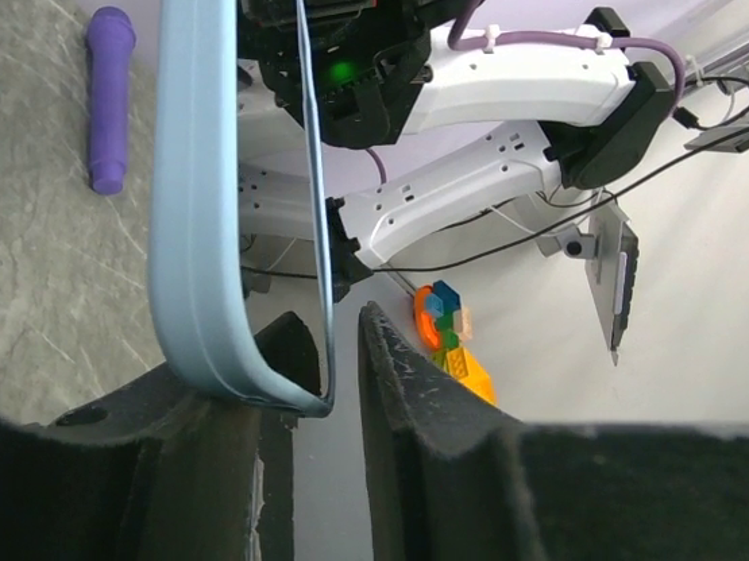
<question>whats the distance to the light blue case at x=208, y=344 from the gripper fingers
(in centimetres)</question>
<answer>Estimated at 7.7 centimeters.</answer>
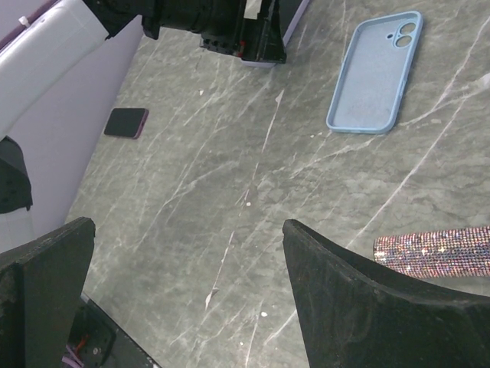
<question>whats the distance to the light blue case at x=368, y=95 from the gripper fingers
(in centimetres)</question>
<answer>Estimated at 33.8 centimeters.</answer>
